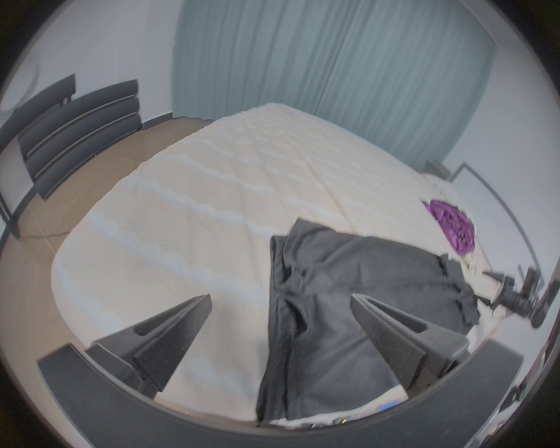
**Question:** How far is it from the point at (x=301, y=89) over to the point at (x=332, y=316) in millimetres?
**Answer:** Approximately 1738 mm.

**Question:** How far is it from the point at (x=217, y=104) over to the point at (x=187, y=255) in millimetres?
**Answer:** Approximately 1989 mm.

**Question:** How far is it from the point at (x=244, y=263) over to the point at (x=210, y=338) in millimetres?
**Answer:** Approximately 77 mm.

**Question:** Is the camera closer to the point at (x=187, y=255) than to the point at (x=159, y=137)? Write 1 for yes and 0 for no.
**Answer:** 1

